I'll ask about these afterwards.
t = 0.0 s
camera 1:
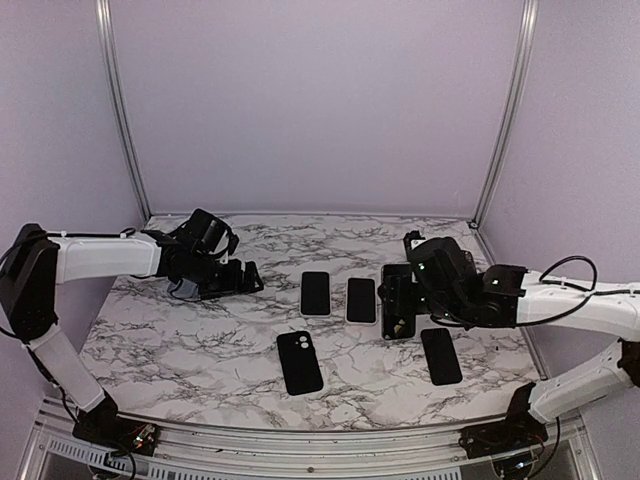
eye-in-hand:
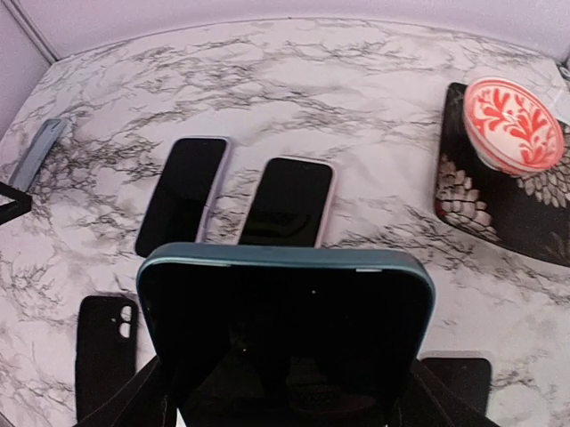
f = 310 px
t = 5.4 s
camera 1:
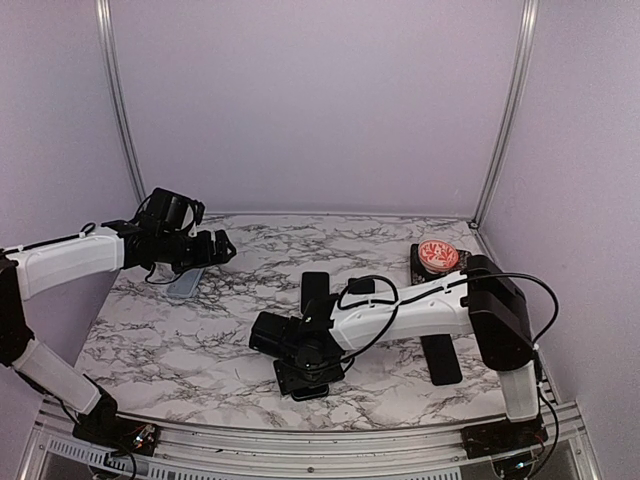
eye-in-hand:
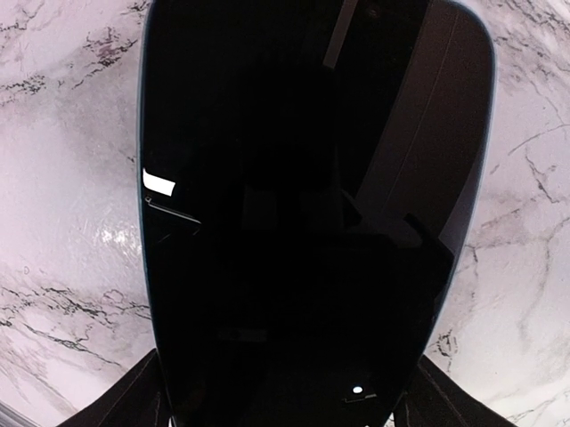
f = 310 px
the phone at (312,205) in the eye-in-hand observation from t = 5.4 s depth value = 7.8 centimetres
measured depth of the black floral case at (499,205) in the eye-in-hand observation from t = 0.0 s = 24.8 centimetres
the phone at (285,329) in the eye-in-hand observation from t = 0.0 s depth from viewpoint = 7.3 centimetres
